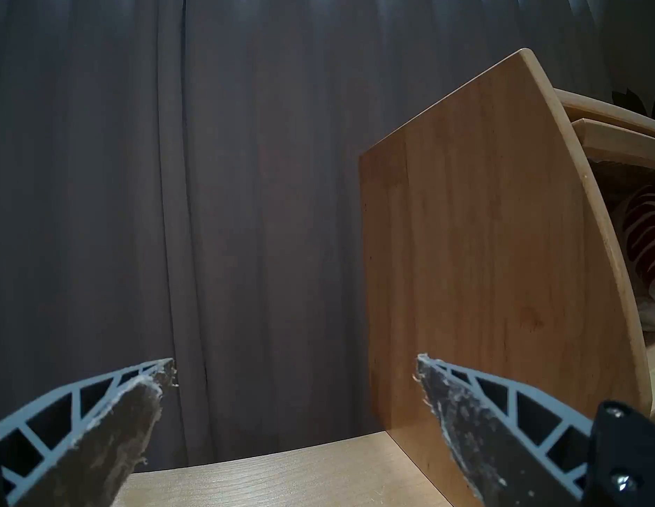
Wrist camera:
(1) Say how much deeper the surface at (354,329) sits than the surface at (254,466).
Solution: Looks like 662 millimeters.
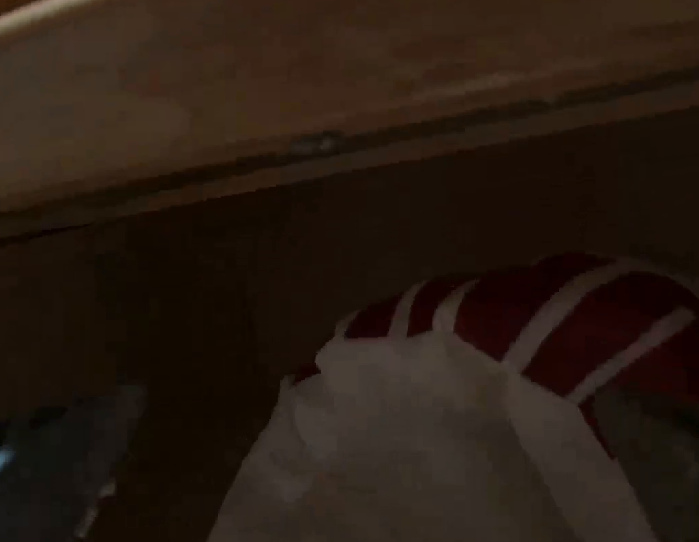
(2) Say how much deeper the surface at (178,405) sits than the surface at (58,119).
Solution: Looks like 295 millimeters.
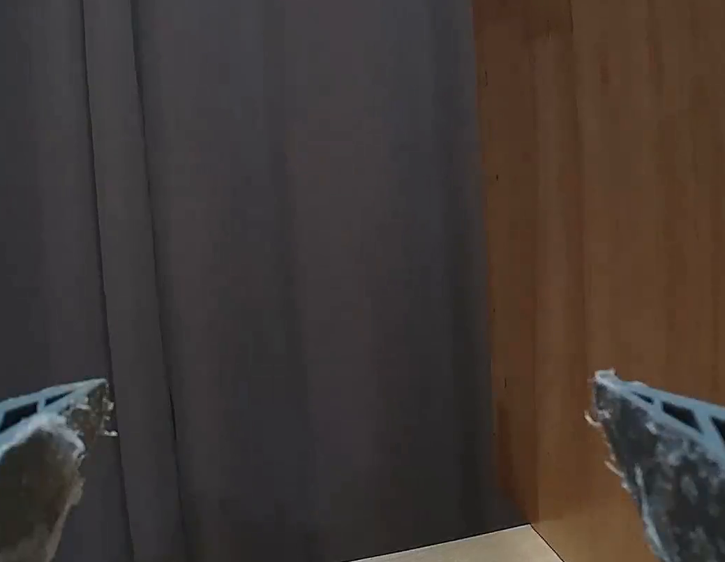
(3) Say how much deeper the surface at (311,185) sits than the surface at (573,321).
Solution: Looks like 591 millimeters.
